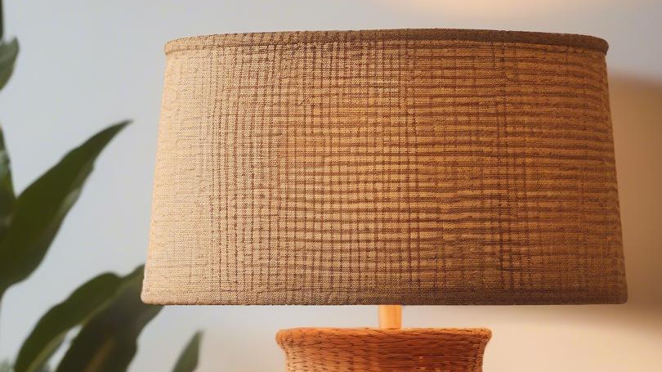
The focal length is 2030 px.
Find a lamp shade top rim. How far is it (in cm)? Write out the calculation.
Location: (383, 38)
Edge pixels: (166, 45), (601, 38)
Span in the image = sqrt((601 - 166)**2 + (45 - 38)**2) = 435 px
True span ~ 38.7 cm
Depth = focal length * true span / span in the image = 2030 * 38.7 / 435 = 180.6 cm
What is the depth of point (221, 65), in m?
1.82
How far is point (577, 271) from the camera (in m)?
1.82
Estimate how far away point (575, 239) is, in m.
1.82
